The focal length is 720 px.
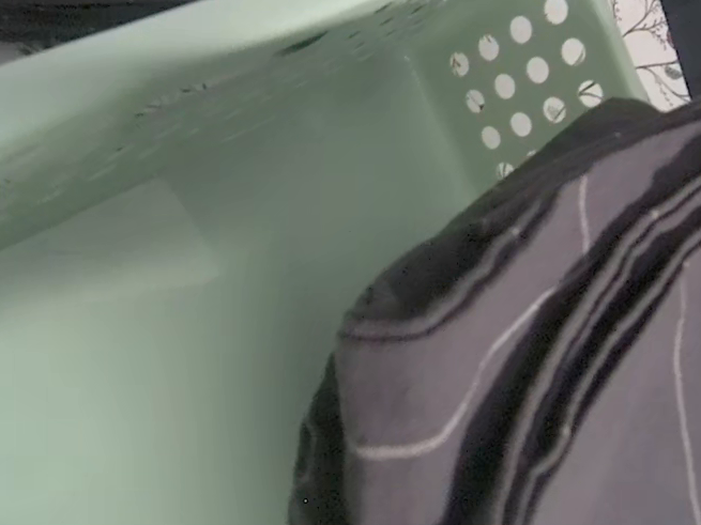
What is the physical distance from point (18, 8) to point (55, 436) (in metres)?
0.108

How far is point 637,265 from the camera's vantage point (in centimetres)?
11.7

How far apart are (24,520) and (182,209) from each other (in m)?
0.092

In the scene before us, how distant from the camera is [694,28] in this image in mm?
470

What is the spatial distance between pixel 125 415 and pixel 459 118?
166 mm

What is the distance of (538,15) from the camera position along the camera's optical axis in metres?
0.247

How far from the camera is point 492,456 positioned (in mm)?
102

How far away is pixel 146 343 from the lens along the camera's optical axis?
21.2cm

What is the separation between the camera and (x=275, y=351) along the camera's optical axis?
236 millimetres

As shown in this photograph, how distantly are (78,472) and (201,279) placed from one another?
6.2 cm

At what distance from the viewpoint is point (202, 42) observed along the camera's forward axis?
14.7cm

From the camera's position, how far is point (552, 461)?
108 mm

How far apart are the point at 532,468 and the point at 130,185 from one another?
0.150 m

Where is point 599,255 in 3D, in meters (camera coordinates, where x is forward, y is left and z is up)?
(0.113, -0.039, 0.001)

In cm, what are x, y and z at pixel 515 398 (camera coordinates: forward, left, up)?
(10.5, -2.4, -1.8)

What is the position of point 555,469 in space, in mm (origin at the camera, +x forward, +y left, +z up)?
(109, -31, -29)

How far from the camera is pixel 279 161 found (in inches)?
9.82

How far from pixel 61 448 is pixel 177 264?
0.059 m
